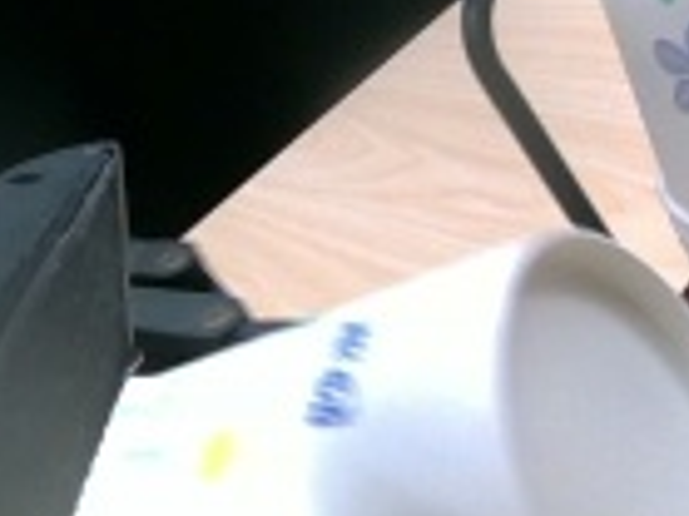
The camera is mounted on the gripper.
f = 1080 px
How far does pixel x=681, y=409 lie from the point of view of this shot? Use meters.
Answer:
~0.119m
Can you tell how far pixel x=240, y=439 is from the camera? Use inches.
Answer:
~4.5in
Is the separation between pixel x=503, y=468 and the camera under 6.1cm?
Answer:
no
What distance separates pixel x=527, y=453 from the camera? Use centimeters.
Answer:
~9.4cm
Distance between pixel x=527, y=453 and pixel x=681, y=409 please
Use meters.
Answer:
~0.032m
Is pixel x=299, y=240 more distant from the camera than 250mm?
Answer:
yes
